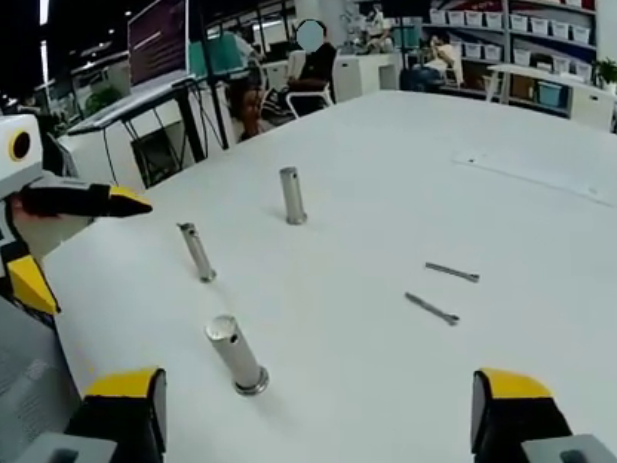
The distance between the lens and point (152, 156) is two hundred fourteen centimetres.
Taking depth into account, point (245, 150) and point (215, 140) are one hundred sixty-four centimetres apart.
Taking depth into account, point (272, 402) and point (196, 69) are two hundred three centimetres apart.
